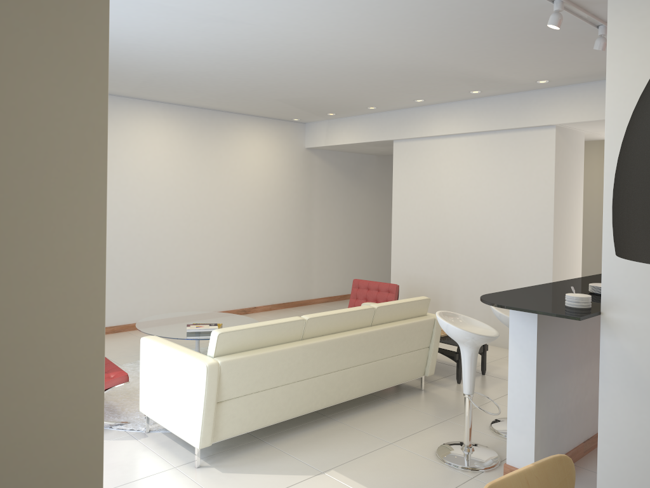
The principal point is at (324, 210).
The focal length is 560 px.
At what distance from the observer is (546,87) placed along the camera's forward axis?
6574 millimetres

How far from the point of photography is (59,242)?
1539mm

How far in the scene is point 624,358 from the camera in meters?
3.03

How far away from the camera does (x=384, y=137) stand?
8484 mm

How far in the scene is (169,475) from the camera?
3.65 meters

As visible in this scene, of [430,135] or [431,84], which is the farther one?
[430,135]

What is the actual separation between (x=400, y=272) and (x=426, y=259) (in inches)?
20.6

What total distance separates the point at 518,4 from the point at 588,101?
2.85 metres

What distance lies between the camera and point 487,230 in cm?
730

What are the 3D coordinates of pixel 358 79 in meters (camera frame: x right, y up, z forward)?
(0.37, 1.48, 6.32)

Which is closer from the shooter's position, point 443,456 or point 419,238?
point 443,456

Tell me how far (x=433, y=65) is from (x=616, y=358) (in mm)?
3462

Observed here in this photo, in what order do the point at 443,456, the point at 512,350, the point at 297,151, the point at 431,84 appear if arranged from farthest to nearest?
the point at 297,151, the point at 431,84, the point at 443,456, the point at 512,350

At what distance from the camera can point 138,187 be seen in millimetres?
7756

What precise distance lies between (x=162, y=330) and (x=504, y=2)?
15.0ft

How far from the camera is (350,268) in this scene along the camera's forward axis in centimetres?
1064

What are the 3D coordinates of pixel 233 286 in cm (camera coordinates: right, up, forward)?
(-144, -120, 886)

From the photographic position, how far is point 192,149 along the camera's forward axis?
8317mm

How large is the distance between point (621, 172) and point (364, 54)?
4.63 meters

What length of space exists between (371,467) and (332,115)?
6.05 meters

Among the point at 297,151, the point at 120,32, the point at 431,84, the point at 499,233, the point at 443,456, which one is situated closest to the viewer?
the point at 443,456

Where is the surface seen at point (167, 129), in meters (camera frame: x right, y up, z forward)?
(-2.26, 1.16, 8.04)

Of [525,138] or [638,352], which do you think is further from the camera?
[525,138]
